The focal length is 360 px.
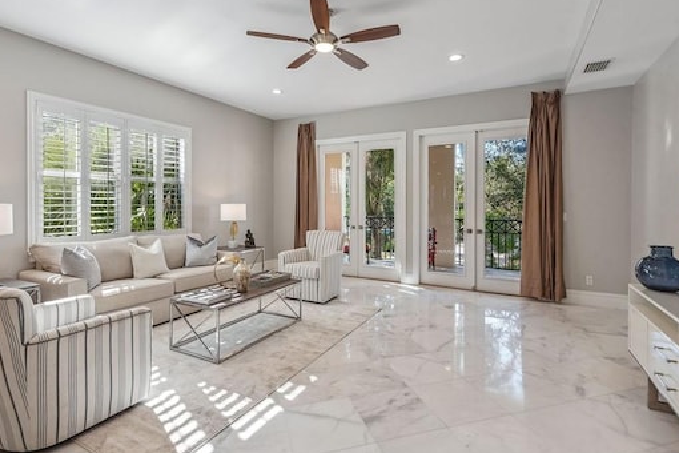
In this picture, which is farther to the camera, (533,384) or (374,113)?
(374,113)

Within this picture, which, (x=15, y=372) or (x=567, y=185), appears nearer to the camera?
(x=15, y=372)

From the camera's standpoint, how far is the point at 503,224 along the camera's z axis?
5083mm

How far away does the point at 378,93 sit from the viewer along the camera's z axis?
16.9 ft

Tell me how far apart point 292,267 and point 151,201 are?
205 cm

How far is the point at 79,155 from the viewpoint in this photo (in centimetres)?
384

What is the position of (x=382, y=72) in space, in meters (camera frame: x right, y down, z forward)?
(0.52, -1.88, 4.30)

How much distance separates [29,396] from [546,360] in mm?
3435

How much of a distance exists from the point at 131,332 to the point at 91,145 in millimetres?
2839

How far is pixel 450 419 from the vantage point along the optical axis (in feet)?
7.21

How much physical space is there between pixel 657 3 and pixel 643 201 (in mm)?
2160

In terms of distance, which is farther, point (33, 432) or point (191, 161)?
point (191, 161)

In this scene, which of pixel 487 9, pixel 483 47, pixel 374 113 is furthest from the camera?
pixel 374 113

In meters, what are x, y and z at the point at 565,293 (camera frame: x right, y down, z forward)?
(2.87, 0.84, 4.69)

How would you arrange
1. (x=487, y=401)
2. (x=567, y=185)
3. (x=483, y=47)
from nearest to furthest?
(x=487, y=401) → (x=483, y=47) → (x=567, y=185)

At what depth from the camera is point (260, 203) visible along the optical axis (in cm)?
649

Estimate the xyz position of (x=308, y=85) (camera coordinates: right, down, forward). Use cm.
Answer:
(-43, -191, 476)

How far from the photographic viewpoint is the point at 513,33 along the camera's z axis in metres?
3.34

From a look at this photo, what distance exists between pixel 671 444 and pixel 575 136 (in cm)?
364

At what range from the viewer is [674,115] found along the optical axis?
10.1ft

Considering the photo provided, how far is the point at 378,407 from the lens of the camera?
2304 mm

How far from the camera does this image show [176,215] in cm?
498

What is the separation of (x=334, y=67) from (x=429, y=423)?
3628 mm
